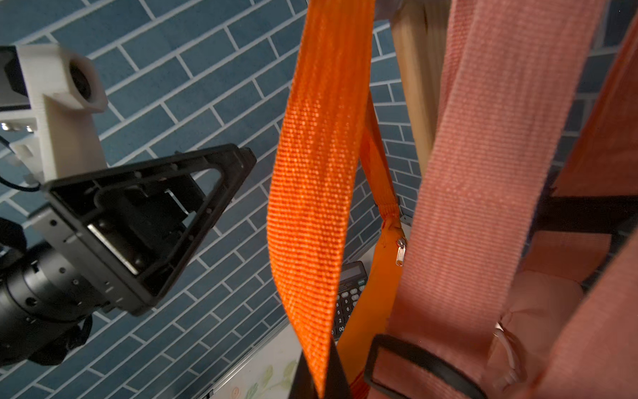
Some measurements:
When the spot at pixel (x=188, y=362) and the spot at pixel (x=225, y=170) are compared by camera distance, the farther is the spot at pixel (x=188, y=362).
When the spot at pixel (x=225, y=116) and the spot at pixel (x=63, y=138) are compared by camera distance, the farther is the spot at pixel (x=225, y=116).
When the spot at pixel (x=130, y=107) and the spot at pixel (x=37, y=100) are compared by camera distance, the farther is the spot at pixel (x=130, y=107).
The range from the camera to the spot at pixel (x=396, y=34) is 0.136m.
